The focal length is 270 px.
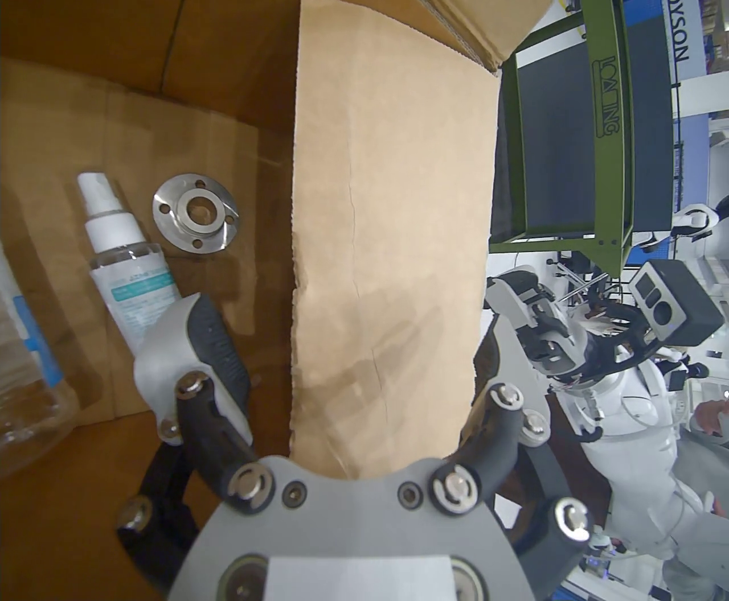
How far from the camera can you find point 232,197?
0.685 feet

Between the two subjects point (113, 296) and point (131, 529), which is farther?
point (113, 296)

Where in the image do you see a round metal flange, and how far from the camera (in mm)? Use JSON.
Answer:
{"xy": [196, 212], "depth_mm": 193}

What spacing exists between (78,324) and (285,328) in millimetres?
143

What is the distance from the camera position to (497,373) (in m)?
0.091

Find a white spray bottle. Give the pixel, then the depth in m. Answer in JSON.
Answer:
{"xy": [122, 262], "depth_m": 0.145}

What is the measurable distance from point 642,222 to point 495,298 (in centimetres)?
106.2

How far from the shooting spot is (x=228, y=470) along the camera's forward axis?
6.2 cm

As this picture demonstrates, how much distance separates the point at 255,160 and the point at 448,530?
0.830 ft

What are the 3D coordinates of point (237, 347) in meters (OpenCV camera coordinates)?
(-0.098, 0.037, 0.226)

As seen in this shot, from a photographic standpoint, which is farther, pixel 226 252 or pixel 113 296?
pixel 226 252

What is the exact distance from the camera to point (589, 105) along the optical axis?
2.824ft

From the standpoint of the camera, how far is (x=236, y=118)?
207 millimetres

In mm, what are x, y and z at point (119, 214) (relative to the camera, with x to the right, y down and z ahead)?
(-135, -51, 149)

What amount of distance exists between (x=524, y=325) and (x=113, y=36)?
1.084 ft

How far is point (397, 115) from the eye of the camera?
131mm

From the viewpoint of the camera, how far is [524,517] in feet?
0.212

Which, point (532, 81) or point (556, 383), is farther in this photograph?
point (532, 81)

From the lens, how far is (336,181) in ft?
0.406

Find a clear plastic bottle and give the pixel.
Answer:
(23, 364)
